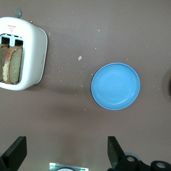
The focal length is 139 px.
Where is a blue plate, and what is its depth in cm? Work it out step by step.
Pixel: (115, 86)
Endpoints: (90, 86), (140, 86)
Size in pixels = 140 - 90 = 50 px
Real size ~ 20.0 cm
Depth = focal length * real size / size in pixels = 139 * 20.0 / 50 = 55.6 cm
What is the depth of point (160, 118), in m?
0.611
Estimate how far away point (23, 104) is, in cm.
62.8
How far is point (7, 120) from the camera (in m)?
0.650
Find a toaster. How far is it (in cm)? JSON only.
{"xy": [34, 53], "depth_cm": 43.9}
